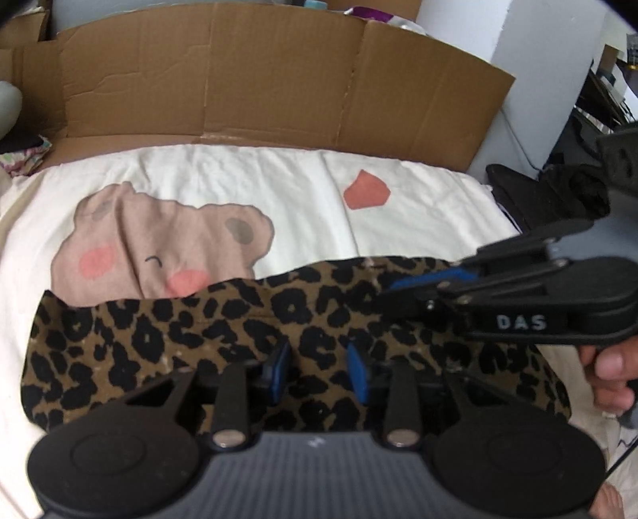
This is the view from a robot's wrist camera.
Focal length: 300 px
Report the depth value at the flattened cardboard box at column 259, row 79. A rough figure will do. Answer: 0.36 metres
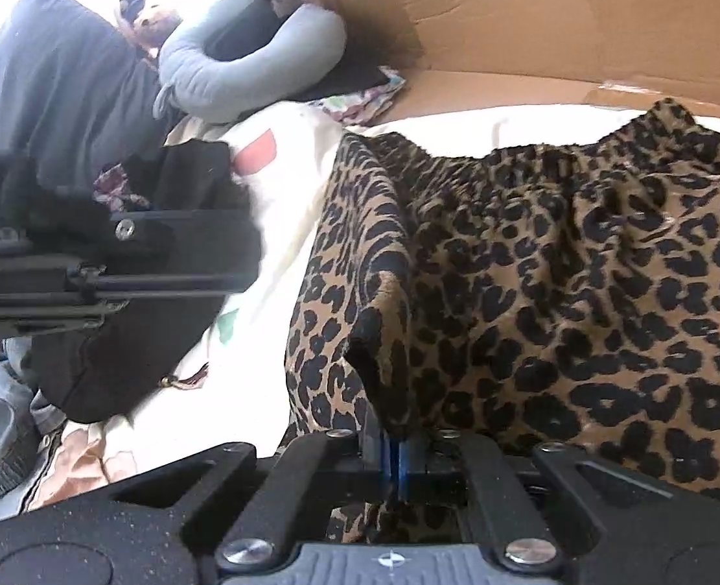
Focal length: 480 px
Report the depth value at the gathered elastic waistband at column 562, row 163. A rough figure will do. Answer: 0.29 metres
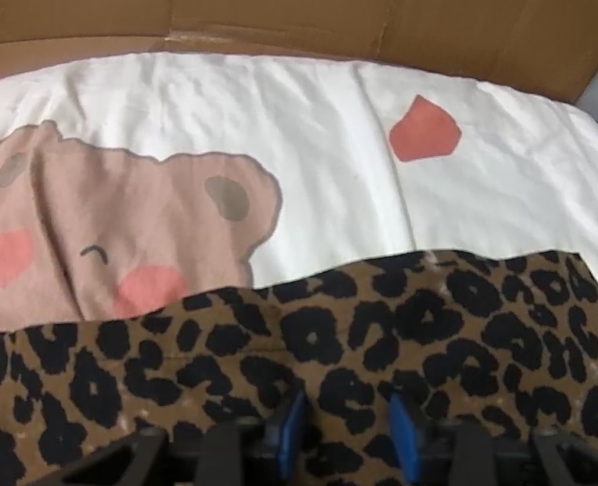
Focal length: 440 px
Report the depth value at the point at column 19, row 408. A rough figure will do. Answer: 0.14 metres
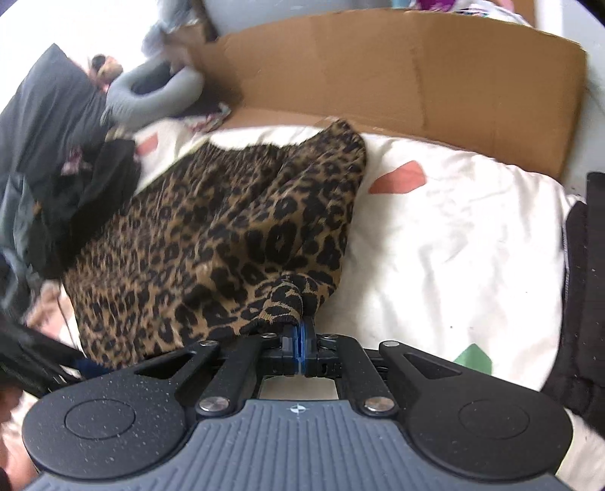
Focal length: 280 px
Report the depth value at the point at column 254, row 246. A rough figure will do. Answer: 0.25 metres
